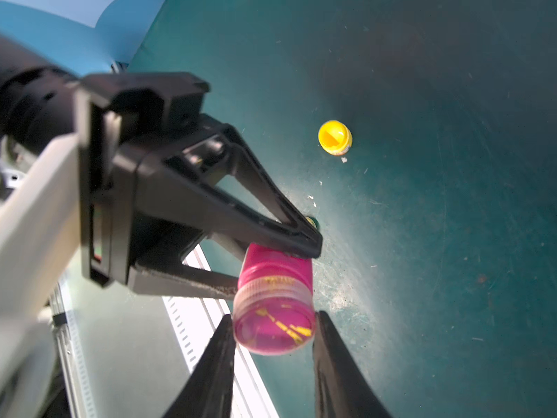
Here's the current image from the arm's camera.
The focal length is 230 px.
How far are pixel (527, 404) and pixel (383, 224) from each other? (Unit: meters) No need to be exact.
0.18
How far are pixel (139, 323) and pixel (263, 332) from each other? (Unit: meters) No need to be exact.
0.50
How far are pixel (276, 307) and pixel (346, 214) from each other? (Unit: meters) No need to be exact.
0.21
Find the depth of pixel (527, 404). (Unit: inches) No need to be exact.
8
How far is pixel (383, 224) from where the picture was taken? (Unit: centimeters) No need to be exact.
27
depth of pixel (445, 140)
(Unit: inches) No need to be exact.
9
